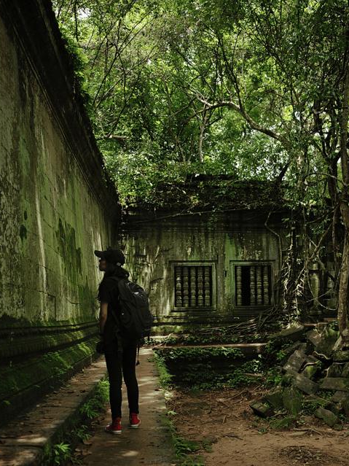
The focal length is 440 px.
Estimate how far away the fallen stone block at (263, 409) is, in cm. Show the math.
Endpoints: (250, 404), (273, 414)
Physical size ≈ 39.0 cm
Apparent size = √((273 − 250)² + (414 − 404)²) = 25 px
Distance from the camera = focal length × physical size ÷ apparent size = 440 × 39.0 ÷ 25 = 686.4 cm
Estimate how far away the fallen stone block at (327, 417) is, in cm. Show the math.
Endpoints: (316, 409), (336, 422)
Physical size ≈ 34.9 cm
Apparent size = √((336 − 316)² + (422 − 409)²) = 24 px
Distance from the camera = focal length × physical size ÷ apparent size = 440 × 34.9 ÷ 24 = 639.8 cm
